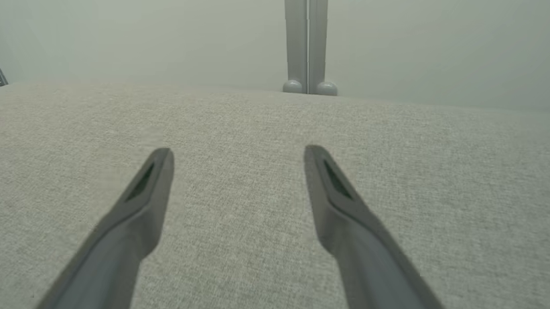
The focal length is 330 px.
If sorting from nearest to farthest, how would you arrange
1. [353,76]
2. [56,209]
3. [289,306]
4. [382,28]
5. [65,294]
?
[65,294] < [289,306] < [56,209] < [382,28] < [353,76]

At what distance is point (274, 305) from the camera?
0.504 ft

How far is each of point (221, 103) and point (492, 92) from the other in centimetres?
45.9

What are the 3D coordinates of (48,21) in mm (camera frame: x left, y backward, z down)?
(575, -746, -341)

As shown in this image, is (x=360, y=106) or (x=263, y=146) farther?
(x=360, y=106)

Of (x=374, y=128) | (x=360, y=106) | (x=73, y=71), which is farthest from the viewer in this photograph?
(x=73, y=71)

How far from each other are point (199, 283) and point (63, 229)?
0.327 ft

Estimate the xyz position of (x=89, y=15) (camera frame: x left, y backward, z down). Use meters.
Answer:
(0.433, -0.700, -0.326)

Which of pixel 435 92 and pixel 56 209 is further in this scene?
pixel 435 92

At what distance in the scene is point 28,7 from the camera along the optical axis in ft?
2.424

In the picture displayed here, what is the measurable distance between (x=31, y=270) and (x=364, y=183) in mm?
200

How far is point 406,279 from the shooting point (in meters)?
0.072

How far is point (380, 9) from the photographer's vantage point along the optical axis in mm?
533

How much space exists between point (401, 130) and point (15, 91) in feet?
1.585

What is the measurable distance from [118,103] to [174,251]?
223 millimetres

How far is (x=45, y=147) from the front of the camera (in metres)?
0.266

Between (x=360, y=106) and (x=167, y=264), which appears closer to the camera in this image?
(x=167, y=264)

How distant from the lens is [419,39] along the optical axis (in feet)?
1.784

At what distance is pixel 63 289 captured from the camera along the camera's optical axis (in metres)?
0.060

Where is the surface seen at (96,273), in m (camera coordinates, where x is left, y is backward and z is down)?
(0.036, -0.064, 0.024)

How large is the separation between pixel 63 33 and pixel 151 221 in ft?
2.964

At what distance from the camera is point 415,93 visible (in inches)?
23.58

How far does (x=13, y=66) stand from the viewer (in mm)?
898
